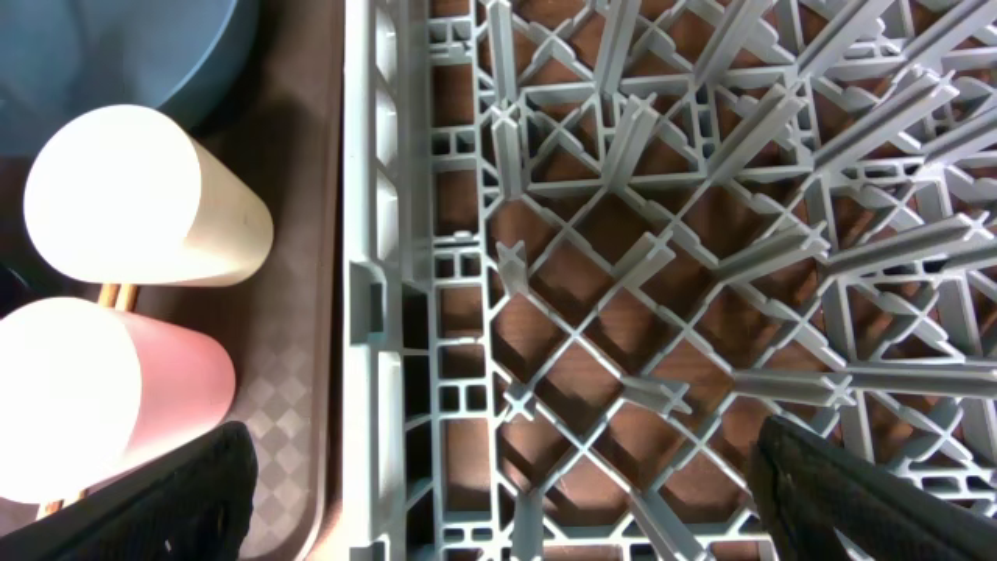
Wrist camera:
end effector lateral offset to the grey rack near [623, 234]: right by 6.8 centimetres
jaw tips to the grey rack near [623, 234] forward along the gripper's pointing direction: 18.2 centimetres
